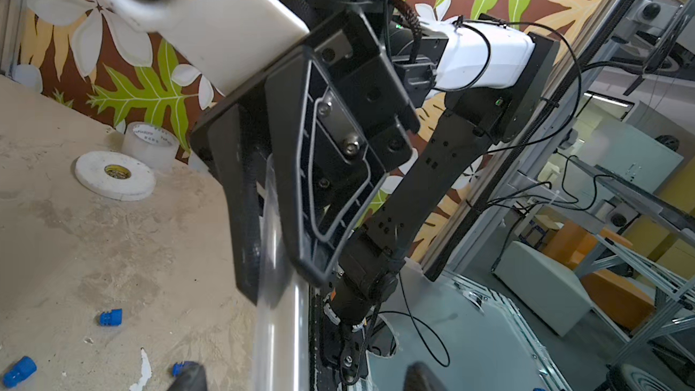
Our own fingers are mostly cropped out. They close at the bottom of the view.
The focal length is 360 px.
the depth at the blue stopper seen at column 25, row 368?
31.0 cm

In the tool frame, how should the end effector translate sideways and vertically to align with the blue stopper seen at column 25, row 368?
24.2 cm left; 18.7 cm down

